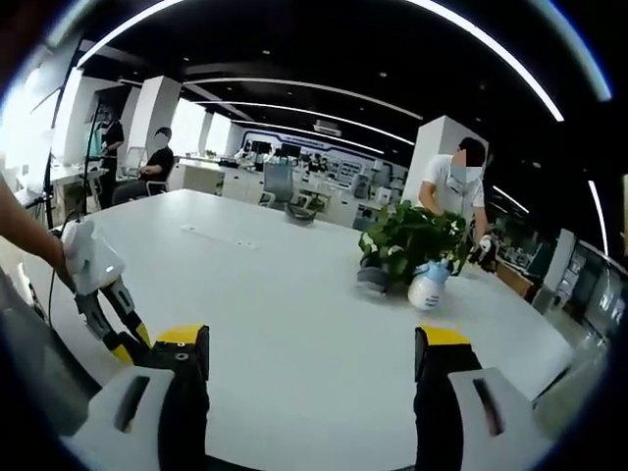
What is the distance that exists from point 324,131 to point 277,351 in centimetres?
592.8

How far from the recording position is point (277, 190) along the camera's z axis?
2.58 metres

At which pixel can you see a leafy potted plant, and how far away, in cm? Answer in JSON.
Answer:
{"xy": [411, 239], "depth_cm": 55.7}

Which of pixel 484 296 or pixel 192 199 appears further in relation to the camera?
pixel 192 199

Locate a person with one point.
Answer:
(454, 186)

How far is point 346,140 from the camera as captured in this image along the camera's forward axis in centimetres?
529.8

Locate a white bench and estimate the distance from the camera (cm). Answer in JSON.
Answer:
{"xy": [265, 295], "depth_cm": 48.2}

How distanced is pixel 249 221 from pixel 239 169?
2.62 metres

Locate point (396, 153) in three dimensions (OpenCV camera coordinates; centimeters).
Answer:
(233.3, -226.6, 507.8)

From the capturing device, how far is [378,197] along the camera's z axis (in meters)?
3.46

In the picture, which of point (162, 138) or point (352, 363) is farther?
point (162, 138)

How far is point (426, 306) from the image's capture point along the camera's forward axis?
50.7 centimetres

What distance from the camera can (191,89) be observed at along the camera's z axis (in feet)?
12.54

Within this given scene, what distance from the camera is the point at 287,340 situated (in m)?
0.37

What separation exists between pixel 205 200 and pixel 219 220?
13.94 inches

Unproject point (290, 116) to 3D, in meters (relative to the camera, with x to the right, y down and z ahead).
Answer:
(-0.634, -3.487, 5.322)

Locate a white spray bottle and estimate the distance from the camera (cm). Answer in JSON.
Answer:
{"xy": [429, 287], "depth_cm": 50.4}

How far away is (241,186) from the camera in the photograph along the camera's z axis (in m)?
2.89

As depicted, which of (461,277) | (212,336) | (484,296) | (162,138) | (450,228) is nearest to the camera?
(212,336)

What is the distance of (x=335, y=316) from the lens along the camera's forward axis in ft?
1.56

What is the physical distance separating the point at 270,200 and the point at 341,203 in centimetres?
117.9
